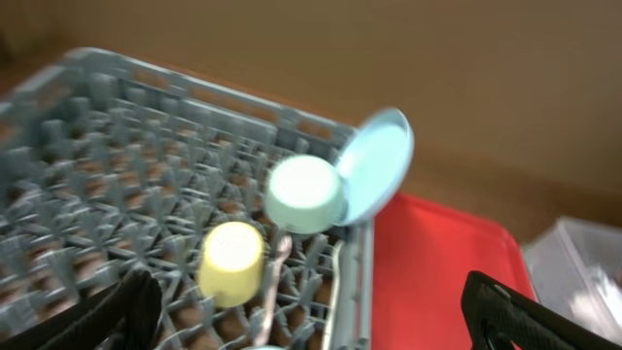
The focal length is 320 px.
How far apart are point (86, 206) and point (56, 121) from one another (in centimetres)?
15.6

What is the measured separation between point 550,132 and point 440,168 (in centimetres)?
25.5

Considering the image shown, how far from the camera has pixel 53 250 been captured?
0.38 meters

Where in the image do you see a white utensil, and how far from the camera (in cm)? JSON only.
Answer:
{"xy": [272, 294], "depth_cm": 38.1}

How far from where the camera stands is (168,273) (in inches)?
15.13

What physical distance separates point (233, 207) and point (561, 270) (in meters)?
0.51

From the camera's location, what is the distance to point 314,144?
56.3 cm

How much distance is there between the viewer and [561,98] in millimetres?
621

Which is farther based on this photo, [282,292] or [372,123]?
[372,123]

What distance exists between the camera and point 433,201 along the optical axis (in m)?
0.61

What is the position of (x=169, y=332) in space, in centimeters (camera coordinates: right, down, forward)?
(-15.8, 17.5, 34.9)

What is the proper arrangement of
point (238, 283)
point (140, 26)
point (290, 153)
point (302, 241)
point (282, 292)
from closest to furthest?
1. point (238, 283)
2. point (282, 292)
3. point (302, 241)
4. point (290, 153)
5. point (140, 26)

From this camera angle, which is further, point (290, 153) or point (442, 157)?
point (442, 157)

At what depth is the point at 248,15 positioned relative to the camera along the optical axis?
1.948 feet

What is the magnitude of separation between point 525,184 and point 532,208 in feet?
0.25

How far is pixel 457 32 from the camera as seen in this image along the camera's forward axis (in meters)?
0.56

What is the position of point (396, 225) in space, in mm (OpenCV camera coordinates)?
(146, 85, 545)

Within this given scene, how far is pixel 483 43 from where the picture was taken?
566mm
